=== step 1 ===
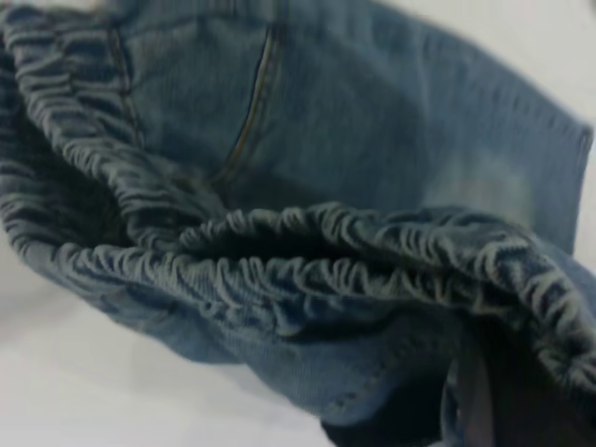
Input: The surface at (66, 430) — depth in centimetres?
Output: Around 21.5cm
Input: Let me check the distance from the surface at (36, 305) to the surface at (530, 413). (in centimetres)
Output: Around 17.5cm
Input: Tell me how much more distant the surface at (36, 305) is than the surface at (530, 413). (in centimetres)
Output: Around 11.7cm
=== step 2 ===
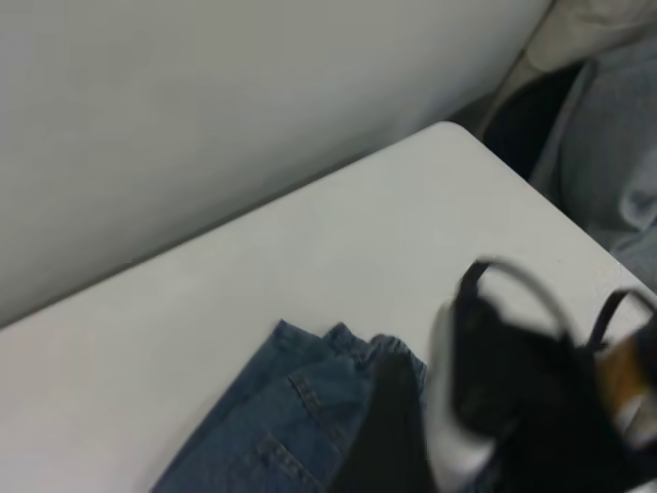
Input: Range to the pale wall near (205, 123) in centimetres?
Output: Around 57.1cm
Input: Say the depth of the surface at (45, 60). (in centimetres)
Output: Around 40.3cm
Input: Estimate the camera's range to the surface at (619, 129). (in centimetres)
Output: Around 78.8cm
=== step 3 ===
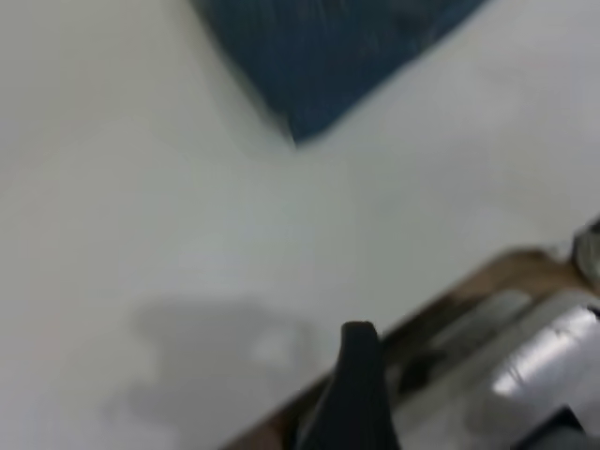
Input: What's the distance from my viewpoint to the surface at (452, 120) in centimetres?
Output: Around 51.9cm
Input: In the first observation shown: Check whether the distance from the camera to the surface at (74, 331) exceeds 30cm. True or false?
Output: False
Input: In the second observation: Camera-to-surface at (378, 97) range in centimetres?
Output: Around 76.7cm
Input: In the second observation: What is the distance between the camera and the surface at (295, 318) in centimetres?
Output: Around 57.5cm
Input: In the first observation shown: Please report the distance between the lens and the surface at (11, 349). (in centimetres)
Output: Around 20.1cm
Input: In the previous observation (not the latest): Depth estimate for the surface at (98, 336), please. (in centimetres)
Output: Around 52.4cm
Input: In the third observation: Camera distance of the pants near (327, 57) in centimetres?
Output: Around 44.0cm
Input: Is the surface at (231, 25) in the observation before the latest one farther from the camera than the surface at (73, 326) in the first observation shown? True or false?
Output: True
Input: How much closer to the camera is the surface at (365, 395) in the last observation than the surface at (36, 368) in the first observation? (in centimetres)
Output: 11.1cm
